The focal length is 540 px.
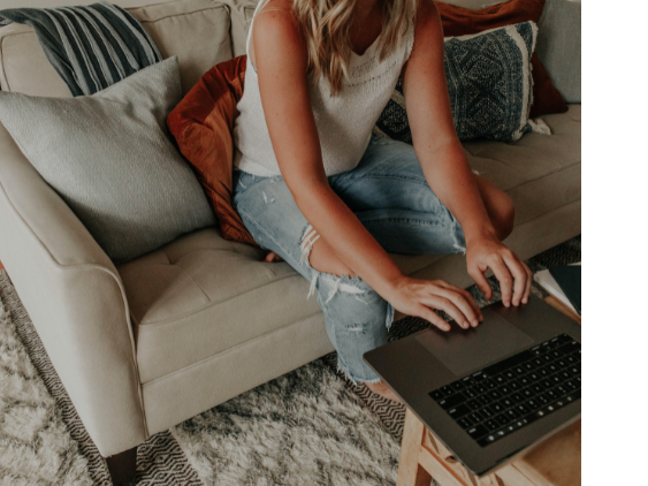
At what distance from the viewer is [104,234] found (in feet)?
3.56

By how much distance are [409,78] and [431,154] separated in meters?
0.17

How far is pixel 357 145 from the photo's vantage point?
123cm

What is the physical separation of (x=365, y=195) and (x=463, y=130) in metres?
0.62

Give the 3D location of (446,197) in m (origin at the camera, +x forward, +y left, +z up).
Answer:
(1.12, -0.25, 0.09)

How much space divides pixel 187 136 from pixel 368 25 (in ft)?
1.53

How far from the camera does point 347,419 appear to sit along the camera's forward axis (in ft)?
4.01

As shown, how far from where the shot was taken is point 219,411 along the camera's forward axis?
1.23 m

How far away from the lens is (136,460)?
109 cm

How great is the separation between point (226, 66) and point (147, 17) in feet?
0.97

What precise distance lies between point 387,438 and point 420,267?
392 mm

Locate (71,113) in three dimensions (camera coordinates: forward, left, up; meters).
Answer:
(1.09, 0.53, 0.27)

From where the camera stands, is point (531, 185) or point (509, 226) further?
point (531, 185)

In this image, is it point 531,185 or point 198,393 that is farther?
point 531,185

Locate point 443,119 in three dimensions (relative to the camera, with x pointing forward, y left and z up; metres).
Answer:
(1.15, -0.25, 0.26)

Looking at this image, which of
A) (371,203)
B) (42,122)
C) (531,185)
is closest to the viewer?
(42,122)

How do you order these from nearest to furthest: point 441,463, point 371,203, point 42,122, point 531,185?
1. point 441,463
2. point 42,122
3. point 371,203
4. point 531,185

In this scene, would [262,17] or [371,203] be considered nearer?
[262,17]

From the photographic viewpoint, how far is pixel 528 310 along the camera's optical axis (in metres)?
0.87

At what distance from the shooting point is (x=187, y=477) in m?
1.08

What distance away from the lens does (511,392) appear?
71 centimetres

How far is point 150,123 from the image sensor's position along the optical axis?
47.2 inches

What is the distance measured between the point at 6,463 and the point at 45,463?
80 millimetres
